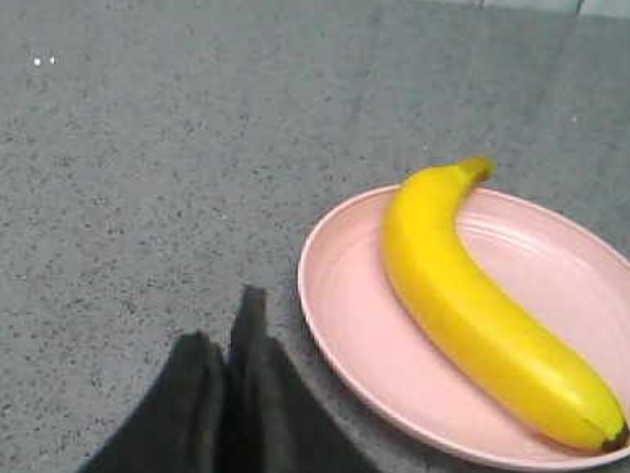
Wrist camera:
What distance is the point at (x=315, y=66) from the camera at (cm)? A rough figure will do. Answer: 65 centimetres
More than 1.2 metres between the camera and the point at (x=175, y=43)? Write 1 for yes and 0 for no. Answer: 0
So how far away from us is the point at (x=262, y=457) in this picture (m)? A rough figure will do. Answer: 0.09 metres
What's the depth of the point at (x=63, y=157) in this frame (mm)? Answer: 510 millimetres
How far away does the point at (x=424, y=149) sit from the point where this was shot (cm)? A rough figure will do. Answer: 58 centimetres
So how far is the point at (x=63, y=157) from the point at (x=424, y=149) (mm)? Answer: 252 millimetres
